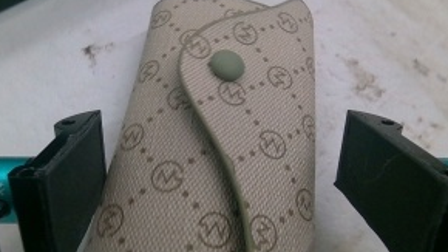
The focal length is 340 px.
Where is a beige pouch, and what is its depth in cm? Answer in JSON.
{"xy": [201, 240], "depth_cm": 7.8}
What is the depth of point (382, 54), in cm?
15.0
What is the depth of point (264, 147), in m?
0.087
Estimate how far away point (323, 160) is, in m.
0.122
